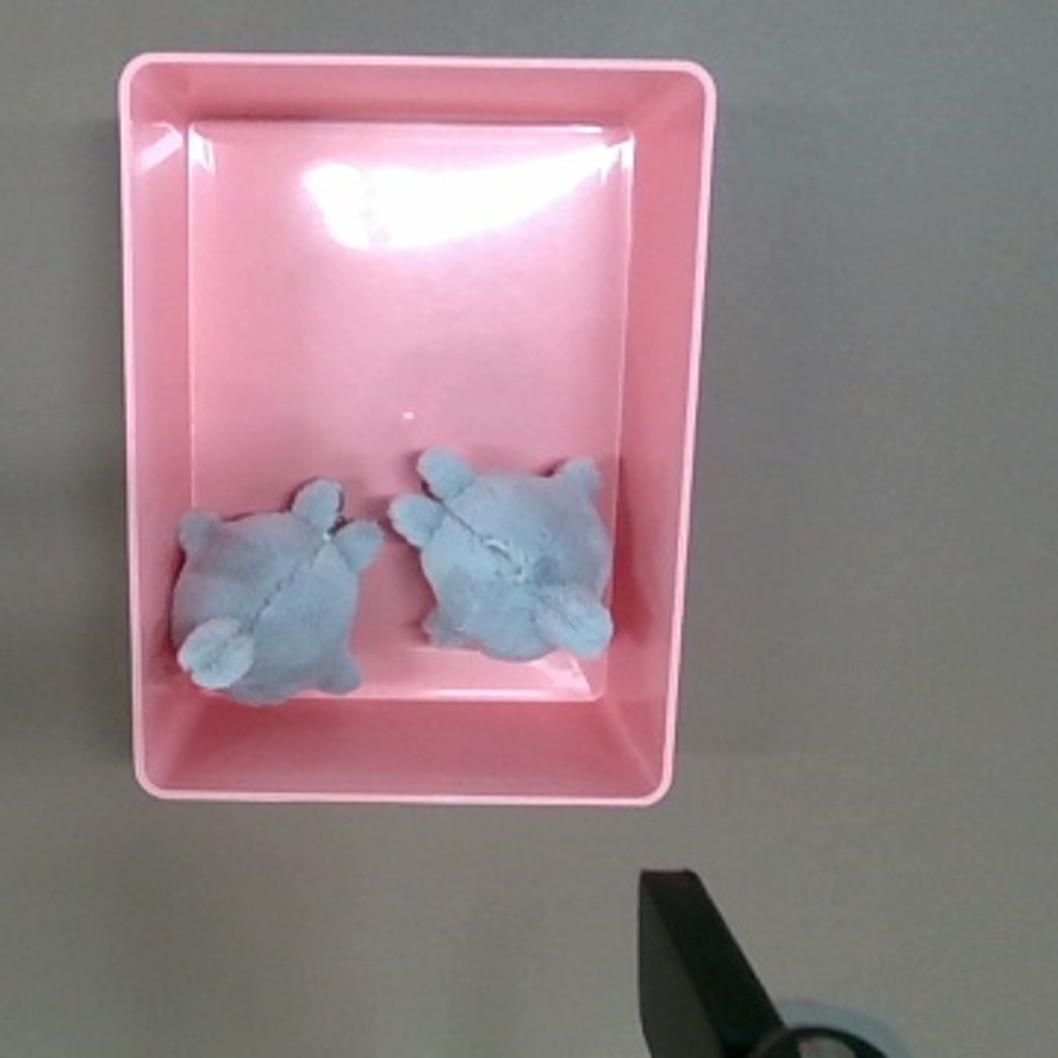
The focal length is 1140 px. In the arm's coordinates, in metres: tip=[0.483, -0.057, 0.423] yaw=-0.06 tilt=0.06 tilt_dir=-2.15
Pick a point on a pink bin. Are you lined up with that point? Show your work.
Pink bin: at (419, 431)
Where the gripper would land: (373, 456)
Gap right in the picture ≈ 0.024 m
Gap up in the picture ≈ 0.012 m
Picture right, in the arm's axes = (cos(yaw), sin(yaw)) = (cos(-0.06), sin(-0.06)) = (0.998, -0.060)
Picture up, in the arm's axes = (-sin(yaw), cos(yaw)) = (0.060, 0.998)
Move = gap right × picture right + gap up × picture up = 0.024 × (0.998, -0.060) + 0.012 × (0.060, 0.998) = (0.025, 0.011) m
New position = tip + move = (0.483, -0.057) + (0.025, 0.011) = (0.508, -0.046) m
Distance to move = √(0.025² + 0.011²) = 0.027 m
Lined up (within 0.02 m)? 0.027 ≥ 0.02, so no
